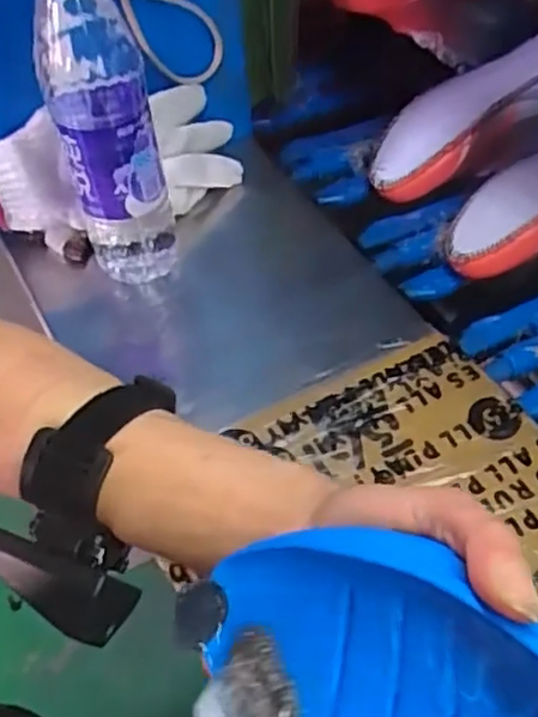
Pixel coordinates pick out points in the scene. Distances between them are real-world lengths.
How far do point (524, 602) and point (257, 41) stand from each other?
25.49 inches

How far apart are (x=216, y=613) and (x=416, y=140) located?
1.679 feet

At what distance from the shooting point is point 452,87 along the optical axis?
69.2 cm

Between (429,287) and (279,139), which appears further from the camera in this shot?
(279,139)

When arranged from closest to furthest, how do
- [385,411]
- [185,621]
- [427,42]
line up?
[185,621] → [385,411] → [427,42]

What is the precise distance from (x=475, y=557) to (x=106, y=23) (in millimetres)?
392

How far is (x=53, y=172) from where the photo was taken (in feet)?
1.958

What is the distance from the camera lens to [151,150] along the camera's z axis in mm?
517

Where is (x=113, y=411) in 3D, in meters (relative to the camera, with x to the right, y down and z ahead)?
(-0.066, 0.023, 0.329)

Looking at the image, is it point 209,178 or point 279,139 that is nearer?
point 209,178

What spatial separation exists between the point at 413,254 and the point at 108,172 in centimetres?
25.2

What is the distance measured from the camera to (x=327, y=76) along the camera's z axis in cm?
83.6

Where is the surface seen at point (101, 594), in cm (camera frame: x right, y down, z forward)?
(-6.9, 9.9, 31.7)

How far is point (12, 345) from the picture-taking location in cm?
34.7

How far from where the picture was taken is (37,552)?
1.096 feet

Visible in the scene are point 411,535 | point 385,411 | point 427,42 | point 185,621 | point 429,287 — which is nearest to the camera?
point 411,535

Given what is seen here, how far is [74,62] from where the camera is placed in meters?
0.487

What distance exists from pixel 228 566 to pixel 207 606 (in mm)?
19

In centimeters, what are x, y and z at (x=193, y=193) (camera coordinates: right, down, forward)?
(-6.0, -13.3, 63.5)

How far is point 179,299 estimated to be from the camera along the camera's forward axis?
0.602 meters

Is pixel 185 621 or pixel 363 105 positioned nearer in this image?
pixel 185 621

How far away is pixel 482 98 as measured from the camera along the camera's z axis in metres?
0.683
